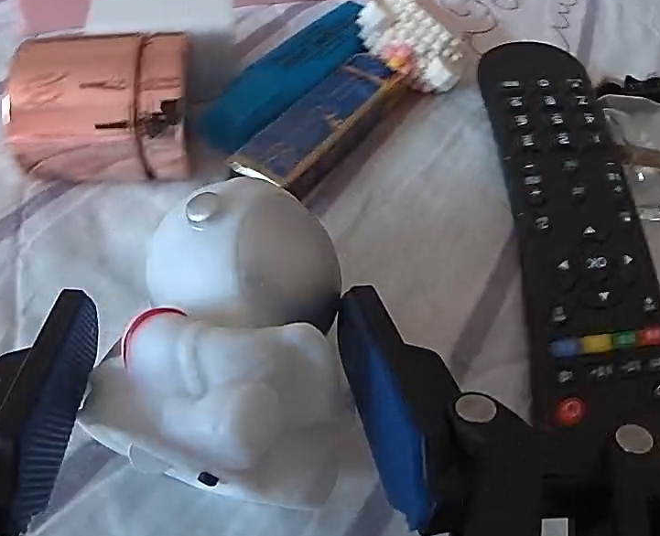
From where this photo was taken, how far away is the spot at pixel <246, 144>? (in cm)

16.0 cm

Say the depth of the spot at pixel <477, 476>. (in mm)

73 mm

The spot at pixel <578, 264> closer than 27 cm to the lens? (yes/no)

Yes

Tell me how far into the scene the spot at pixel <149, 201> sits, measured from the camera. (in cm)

15.8 cm

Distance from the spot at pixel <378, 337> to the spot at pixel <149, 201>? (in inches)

3.5 in

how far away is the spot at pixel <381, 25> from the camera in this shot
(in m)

0.189 m

